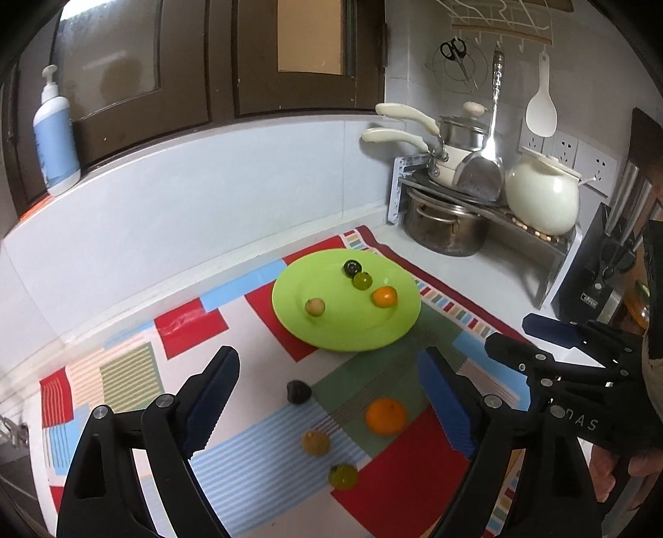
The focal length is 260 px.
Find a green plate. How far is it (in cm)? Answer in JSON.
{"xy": [332, 331], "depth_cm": 33.4}
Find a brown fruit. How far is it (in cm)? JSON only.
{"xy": [315, 442], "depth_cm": 20.7}
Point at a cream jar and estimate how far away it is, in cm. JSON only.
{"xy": [541, 201], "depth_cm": 28.8}
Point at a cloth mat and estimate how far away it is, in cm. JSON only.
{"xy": [265, 464], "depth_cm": 20.3}
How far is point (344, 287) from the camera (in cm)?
40.7
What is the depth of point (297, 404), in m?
0.260
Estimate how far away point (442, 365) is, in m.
0.091
